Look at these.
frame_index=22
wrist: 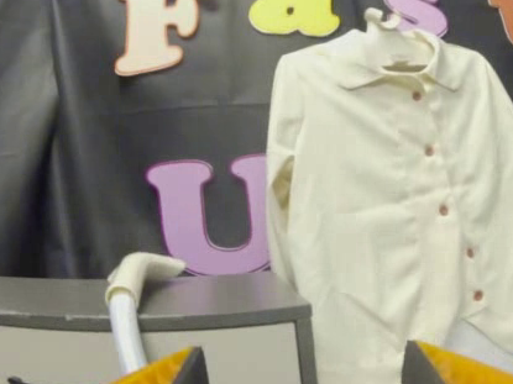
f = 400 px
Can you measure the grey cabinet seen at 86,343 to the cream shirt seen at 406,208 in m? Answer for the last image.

~0.475 m

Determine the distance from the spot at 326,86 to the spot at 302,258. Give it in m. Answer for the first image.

~0.304 m

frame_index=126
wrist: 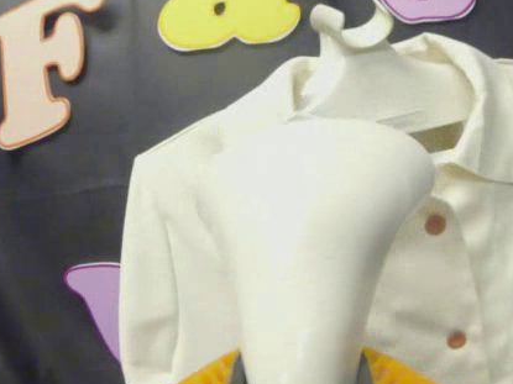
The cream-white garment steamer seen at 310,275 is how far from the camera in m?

~0.125 m

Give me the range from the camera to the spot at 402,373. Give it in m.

~0.110 m

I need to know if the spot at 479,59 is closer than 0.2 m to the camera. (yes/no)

No

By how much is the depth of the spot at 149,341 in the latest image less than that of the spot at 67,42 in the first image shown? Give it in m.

0.637 m

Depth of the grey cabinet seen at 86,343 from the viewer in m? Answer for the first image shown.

~0.379 m

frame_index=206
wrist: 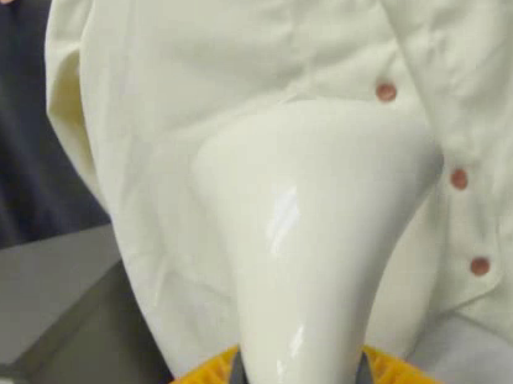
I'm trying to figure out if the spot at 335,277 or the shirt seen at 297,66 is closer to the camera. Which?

The spot at 335,277

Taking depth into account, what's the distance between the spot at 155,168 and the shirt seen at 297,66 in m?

~0.129 m

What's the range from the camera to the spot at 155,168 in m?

~0.286 m

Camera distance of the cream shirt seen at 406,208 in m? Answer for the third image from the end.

~0.570 m

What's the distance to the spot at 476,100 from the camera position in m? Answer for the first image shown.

~0.639 m

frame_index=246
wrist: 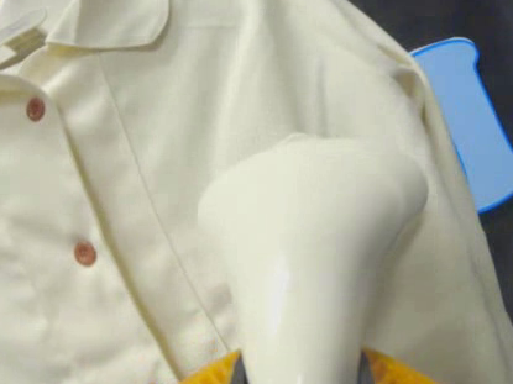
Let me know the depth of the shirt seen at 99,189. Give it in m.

~0.206 m

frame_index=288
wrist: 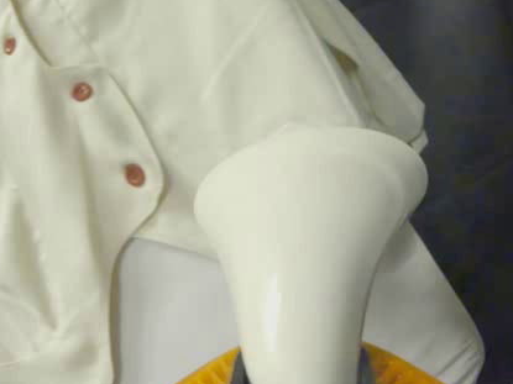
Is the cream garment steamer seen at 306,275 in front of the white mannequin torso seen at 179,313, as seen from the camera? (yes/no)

Yes

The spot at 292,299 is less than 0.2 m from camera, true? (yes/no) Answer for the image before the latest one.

Yes

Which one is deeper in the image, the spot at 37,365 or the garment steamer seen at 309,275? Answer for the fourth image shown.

The spot at 37,365

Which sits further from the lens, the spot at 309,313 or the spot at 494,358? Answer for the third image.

The spot at 494,358

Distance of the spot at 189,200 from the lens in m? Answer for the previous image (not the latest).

~0.207 m

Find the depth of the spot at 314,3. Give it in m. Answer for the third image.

~0.245 m

